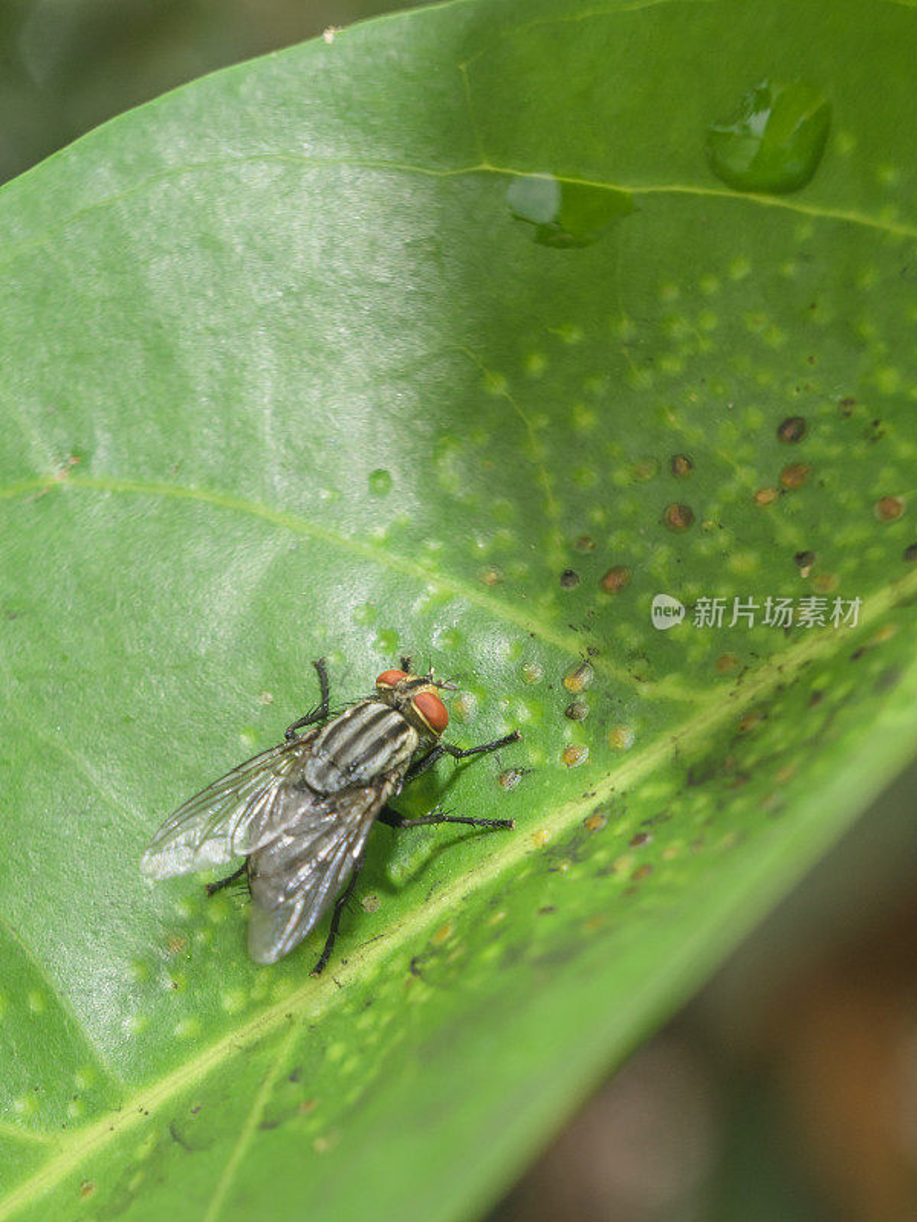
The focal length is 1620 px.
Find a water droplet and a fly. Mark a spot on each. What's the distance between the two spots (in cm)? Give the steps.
Water droplet: pixel (566, 210), depth ≈ 5.5 cm
Fly: pixel (315, 808), depth ≈ 6.2 cm
Offset across the image ≈ 2.3 cm
Depth offset = 6.2 - 5.5 = 0.7 cm
Distance = √(offset across the image² + depth offset²) = √(2.3² + 0.7²) = 2.4 cm
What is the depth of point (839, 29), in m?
0.053
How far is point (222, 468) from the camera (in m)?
0.057
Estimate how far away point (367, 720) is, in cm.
6.0
